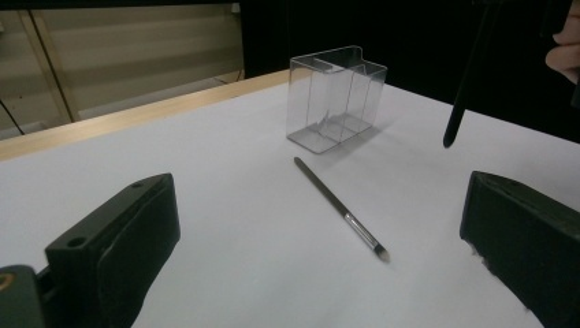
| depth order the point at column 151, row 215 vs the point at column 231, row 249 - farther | The point at column 231, row 249 |
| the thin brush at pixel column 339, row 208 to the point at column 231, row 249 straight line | 4.1 inches |
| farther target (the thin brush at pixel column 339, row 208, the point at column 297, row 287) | The thin brush at pixel column 339, row 208 |
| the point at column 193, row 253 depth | 9.0 inches |
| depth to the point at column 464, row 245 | 10.0 inches |
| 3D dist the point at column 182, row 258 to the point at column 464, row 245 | 9.2 inches |
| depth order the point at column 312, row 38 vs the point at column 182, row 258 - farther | The point at column 312, row 38 |
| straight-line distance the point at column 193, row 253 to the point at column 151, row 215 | 6.8 inches |
